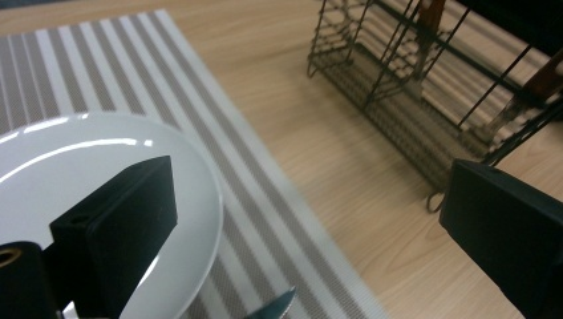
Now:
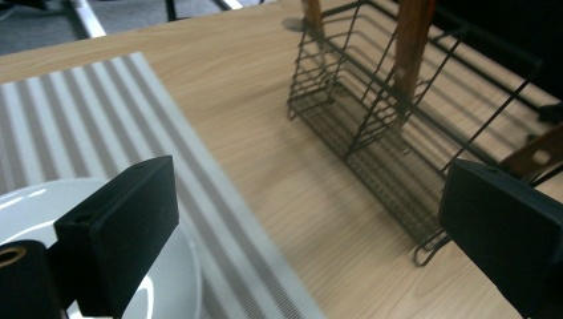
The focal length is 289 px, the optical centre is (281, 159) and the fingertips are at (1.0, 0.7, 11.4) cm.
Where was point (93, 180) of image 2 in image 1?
[118, 114]
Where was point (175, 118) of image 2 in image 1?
[199, 70]
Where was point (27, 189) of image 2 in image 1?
[57, 118]
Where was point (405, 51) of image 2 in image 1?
out of view
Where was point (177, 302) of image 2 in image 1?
[198, 225]
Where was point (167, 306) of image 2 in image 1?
[186, 232]
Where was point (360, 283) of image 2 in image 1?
[374, 223]
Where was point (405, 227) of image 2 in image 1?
[424, 175]
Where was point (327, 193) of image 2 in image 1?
[344, 143]
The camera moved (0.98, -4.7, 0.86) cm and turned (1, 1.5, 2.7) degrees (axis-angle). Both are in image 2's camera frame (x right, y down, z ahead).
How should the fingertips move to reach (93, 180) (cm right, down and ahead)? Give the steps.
In image 1: (118, 114)
Lens distortion: small
Corrected for the turn = (118, 114) rotated by (-1, -1.5, -2.7) degrees = (106, 126)
Disparity in y = 126 − 180 = -54 px
Pixels from centre = 126 − 159 = -33 px
Depth = (focal length × move down − pixels from centre × move ahead) ÷ disparity = (289 × (-4.7) − (-33) × 0.86) ÷ (-54) = (-1358.3 − (-28.38)) ÷ (-54) = -1329.92 ÷ (-54) = 24.6 cm
Right of the camera = (x − centre x) × depth ÷ focal length = (93 − 281) × 24.6 ÷ 289 = -16.0 cm
Down from the camera = (y − centre y) × depth ÷ focal length = (180 − 159) × 24.6 ÷ 289 = 1.8 cm
From the fingertips = (right, down, depth) − fingertips = (-16.0, 1.8, 24.6) − (1.0, 0.7, 11.4) = (-17.0, 1.1, 13.2) cm
Between the fingers? no
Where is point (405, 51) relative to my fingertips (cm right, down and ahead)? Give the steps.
In image 1: out of view, so can't triangulate
Depth by eye ≈ 16.3 cm
Right of the camera ≈ 7.1 cm
Down from the camera ≈ -6.2 cm
From the fingertips = (right, down, depth) − fingertips = (7.1, -6.2, 16.3) − (1.0, 0.7, 11.4) = (6.1, -6.9, 4.9) cm
Between the fingers? no
